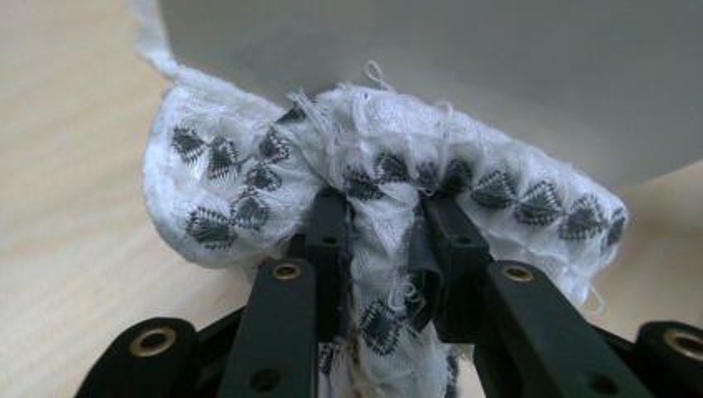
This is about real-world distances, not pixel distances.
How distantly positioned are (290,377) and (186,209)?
6.2 cm

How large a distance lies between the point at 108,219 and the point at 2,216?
47 mm

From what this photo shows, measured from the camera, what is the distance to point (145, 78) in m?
0.250

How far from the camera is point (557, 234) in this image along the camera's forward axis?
95 millimetres

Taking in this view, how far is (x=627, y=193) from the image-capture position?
27.1cm

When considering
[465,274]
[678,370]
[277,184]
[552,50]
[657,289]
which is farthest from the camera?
[657,289]

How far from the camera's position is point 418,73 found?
0.450ft

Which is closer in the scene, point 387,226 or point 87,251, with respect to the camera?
point 387,226

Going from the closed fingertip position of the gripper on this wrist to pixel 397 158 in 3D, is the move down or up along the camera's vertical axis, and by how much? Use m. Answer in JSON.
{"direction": "up", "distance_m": 0.018}

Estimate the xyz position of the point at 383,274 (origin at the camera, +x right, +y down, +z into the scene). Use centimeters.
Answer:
(0.8, 1.8, 8.5)

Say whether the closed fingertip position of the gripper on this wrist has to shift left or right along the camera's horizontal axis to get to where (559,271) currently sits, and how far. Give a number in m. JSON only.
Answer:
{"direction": "right", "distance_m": 0.046}

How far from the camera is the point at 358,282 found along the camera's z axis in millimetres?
86

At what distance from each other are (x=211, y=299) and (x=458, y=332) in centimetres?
13.1

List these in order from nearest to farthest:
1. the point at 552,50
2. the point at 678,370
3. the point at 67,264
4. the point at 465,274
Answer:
the point at 678,370, the point at 465,274, the point at 552,50, the point at 67,264

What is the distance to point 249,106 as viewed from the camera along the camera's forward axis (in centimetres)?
11.9

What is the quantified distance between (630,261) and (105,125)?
0.346 meters

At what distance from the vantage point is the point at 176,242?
3.69 inches

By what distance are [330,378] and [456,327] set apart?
0.033 metres

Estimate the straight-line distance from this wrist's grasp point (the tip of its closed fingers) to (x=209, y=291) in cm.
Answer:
10.6

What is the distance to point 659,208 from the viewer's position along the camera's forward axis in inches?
10.48

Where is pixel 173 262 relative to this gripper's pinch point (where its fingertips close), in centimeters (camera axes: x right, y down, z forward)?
(-9.8, 2.4, 6.5)

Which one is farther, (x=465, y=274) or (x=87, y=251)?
(x=87, y=251)

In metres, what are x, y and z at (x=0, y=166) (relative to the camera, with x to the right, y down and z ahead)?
(-0.188, -0.017, 0.192)

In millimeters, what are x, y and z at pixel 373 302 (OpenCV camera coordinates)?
(5, 24, 85)

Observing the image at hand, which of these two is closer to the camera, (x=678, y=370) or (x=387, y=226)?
(x=678, y=370)

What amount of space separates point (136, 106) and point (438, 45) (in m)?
0.200

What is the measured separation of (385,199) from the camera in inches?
3.69
